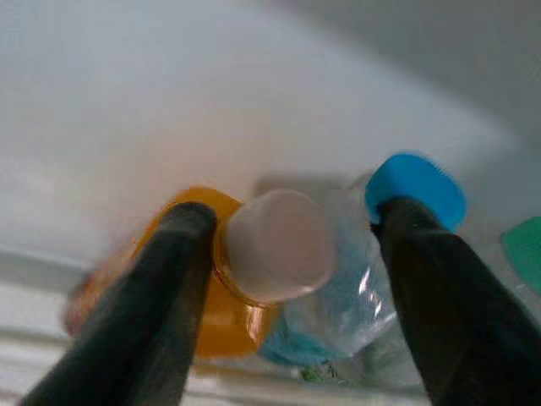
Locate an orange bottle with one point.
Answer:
(215, 316)

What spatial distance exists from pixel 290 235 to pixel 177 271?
0.027m

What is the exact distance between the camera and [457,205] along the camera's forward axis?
0.337ft

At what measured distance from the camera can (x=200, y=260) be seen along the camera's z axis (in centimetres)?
8.0

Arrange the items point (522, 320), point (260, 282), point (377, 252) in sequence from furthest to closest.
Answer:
point (377, 252), point (260, 282), point (522, 320)

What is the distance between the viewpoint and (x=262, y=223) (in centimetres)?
7.9

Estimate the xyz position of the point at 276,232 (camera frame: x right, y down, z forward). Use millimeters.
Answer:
(1, 7, 79)

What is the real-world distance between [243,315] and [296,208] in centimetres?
3.7

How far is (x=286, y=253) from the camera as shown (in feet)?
0.257

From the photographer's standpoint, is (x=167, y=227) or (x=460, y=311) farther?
(x=167, y=227)

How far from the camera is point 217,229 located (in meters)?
0.093

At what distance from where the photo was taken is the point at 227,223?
91 mm

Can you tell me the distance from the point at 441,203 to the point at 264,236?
5.6 centimetres

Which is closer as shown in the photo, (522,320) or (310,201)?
(522,320)

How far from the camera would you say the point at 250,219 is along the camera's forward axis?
81 millimetres

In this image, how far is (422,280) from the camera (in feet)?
0.237

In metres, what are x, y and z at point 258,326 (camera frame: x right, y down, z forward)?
(-0.003, 0.036, 0.097)
